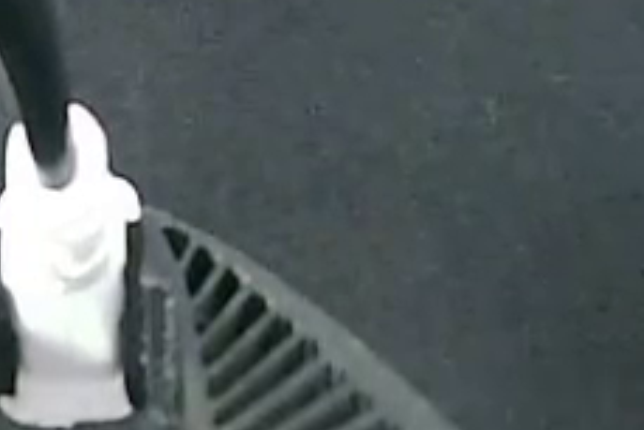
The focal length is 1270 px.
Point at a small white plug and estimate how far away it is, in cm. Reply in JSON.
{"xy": [63, 330], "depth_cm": 12.5}
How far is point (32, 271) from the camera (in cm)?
12.1
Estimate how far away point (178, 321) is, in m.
0.11
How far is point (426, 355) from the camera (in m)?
0.26
